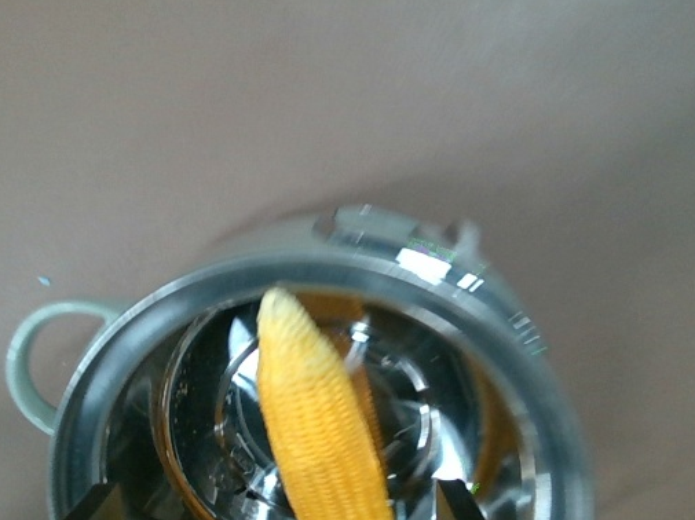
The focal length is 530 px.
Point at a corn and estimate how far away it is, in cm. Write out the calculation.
Pixel: (324, 450)
Endpoints: (273, 449), (365, 419)
Apparent span = √((365 − 273)² + (449 − 419)²) = 97 px
Actual span ≈ 4.3 cm
Distance = focal length × actual span ÷ apparent span = 530 × 4.3 ÷ 97 = 23.5 cm
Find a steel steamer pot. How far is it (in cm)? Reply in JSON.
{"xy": [156, 416], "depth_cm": 29.0}
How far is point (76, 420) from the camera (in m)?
0.24
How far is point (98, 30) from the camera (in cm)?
31.2
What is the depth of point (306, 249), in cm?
20.0
